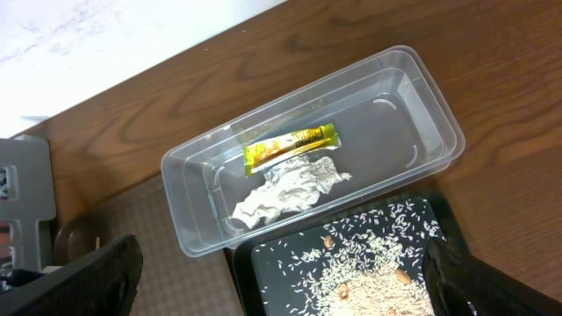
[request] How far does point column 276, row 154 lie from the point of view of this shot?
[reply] 392 mm
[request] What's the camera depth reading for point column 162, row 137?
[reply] 483 mm
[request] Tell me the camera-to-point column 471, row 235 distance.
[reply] 338 mm
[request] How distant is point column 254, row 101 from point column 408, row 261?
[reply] 310 mm
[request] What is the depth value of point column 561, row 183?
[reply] 324 mm
